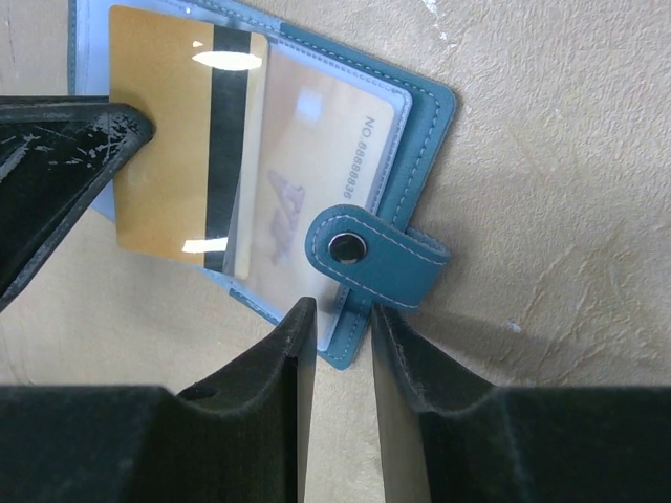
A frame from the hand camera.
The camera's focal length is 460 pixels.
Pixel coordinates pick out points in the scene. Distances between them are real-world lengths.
1. Give an estimate of the distance between pixel (446, 37) and pixel (331, 22).
That's roughly 3.4 centimeters.
2. How far off is pixel (161, 376) from whoever took this picture?
The camera is 24.4 centimeters from pixel (161, 376).
3. Which object lies further away from the lens, pixel (233, 33) or pixel (327, 225)?
The farther one is pixel (233, 33).
